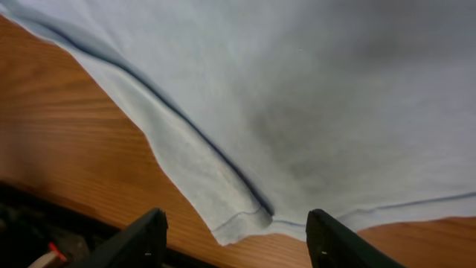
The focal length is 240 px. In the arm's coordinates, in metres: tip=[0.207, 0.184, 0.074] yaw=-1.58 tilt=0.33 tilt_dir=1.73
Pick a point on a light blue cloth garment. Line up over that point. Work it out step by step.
Light blue cloth garment: at (298, 100)
Going straight down, the gripper lands at: (277, 126)
Offset right in the image ≈ 0.013 m
Offset up in the image ≈ 0.021 m
Image right, in the arm's axes = (cos(yaw), sin(yaw)) = (cos(-1.58), sin(-1.58)) = (-0.009, -1.000)
Image up, in the arm's axes = (-sin(yaw), cos(yaw)) = (1.000, -0.009)
Move = offset right × image right + offset up × image up = 0.013 × (-0.009, -1.000) + 0.021 × (1.000, -0.009) = (0.021, -0.013) m
Target = tip + move = (0.207, 0.184) + (0.021, -0.013) = (0.228, 0.171) m
Distance to move = √(0.021² + (-0.013)²) = 0.025 m
Lined up before moving (within 0.02 m)? 0.025 ≥ 0.02, so no
